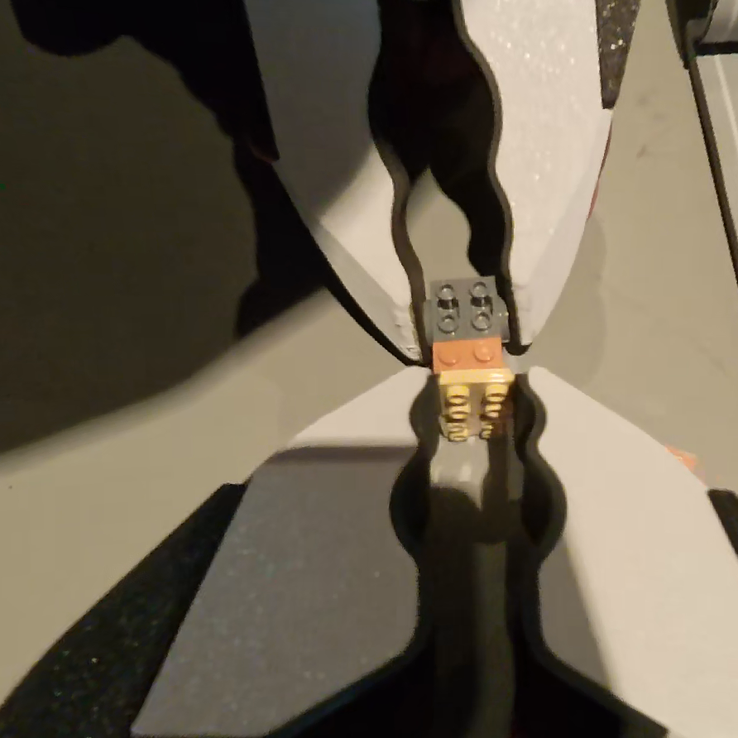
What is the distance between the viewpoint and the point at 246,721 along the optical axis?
0.212ft

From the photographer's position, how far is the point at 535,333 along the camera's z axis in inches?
6.36

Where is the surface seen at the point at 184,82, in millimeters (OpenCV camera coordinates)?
(-54, -88, 231)

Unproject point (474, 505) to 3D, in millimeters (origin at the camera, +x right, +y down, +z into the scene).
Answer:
(27, 34, 159)

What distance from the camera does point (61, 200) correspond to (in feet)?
0.715

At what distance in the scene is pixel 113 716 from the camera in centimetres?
6.7

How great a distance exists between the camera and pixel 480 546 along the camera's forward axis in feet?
0.507

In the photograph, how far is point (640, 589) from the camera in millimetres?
73

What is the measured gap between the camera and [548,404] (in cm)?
10.9

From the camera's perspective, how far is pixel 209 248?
0.667 feet

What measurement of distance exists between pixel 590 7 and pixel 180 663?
13.5 centimetres

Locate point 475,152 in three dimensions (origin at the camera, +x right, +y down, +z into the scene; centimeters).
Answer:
(3.4, -6.4, 20.3)

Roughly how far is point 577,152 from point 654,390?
0.064m

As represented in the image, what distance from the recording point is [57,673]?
0.072 m
